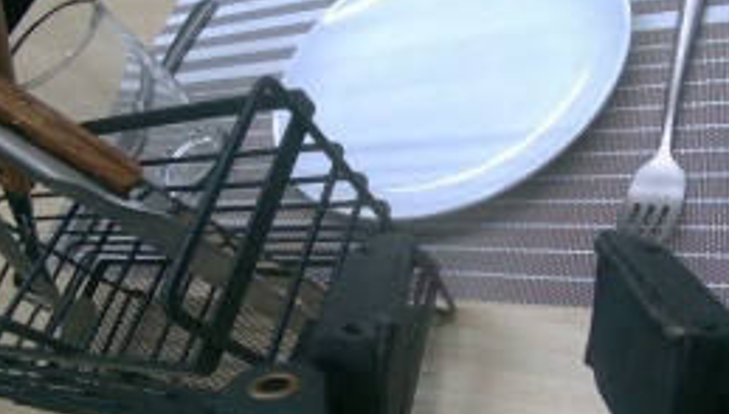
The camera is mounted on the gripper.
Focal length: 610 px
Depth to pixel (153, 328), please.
Its depth is about 34.3 centimetres.
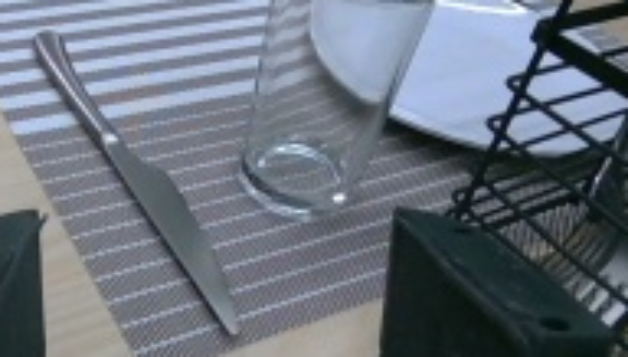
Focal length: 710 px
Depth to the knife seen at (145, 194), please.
Its depth is about 31.2 centimetres.
